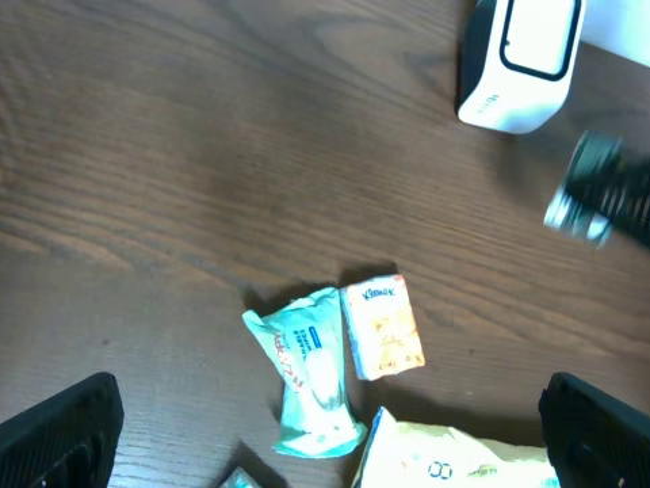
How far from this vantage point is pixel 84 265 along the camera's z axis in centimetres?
32.0

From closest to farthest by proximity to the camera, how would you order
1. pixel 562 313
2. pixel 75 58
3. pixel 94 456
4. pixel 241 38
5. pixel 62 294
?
1. pixel 94 456
2. pixel 62 294
3. pixel 75 58
4. pixel 241 38
5. pixel 562 313

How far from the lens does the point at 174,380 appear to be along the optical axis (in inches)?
12.63

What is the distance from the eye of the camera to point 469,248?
40.8 cm

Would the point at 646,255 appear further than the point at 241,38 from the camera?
Yes

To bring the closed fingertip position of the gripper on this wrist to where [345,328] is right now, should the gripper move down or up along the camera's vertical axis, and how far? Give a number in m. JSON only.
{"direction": "down", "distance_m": 0.035}

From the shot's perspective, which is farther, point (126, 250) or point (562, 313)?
point (562, 313)

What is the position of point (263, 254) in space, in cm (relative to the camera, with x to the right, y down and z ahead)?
(-5.0, 0.8, 35.6)

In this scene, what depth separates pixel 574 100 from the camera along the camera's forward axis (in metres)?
0.479

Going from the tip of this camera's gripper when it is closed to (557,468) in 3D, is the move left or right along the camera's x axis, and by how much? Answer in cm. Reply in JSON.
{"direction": "right", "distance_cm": 4.6}

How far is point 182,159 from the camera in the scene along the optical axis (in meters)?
0.353

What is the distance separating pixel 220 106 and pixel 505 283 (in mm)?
302

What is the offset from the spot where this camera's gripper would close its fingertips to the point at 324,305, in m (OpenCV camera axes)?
(0.000, 0.013, 0.240)

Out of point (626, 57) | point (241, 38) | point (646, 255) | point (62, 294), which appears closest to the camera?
point (62, 294)

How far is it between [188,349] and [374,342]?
139mm

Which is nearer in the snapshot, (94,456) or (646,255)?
(94,456)

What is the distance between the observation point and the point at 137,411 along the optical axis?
12.23 inches

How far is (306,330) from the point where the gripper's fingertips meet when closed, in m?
0.225

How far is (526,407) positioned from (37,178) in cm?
44.4

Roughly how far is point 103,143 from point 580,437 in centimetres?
35.8

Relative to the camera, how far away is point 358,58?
1.361 feet

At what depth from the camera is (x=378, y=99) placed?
16.23 inches

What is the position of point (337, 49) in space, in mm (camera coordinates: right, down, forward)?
(12, -182, 411)

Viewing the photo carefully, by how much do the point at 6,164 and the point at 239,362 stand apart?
0.224 meters

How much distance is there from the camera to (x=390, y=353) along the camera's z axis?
1.100ft

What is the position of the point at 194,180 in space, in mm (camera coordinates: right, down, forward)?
(-105, -50, 352)

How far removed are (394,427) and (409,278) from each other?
124 millimetres
